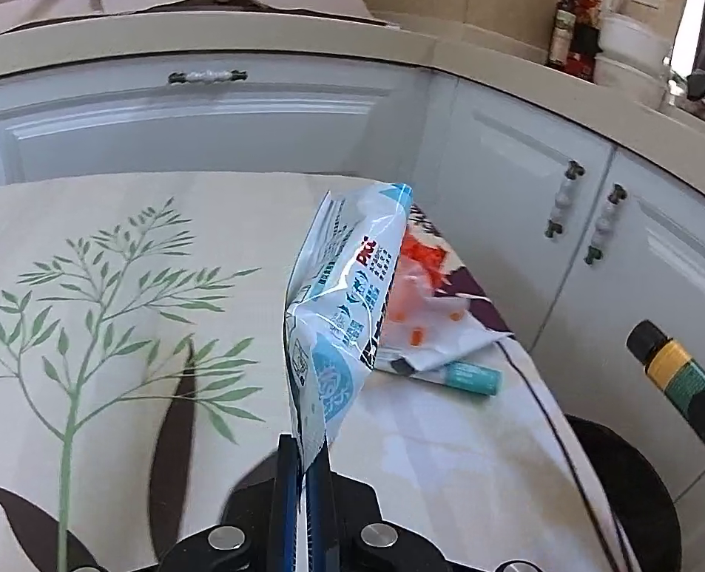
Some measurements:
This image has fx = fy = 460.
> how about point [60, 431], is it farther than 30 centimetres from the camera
No
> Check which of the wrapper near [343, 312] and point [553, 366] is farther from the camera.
point [553, 366]
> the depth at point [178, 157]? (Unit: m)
0.663
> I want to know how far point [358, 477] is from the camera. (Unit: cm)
18.9
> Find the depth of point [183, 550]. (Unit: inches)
2.6
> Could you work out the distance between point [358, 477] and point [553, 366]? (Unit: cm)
57.0
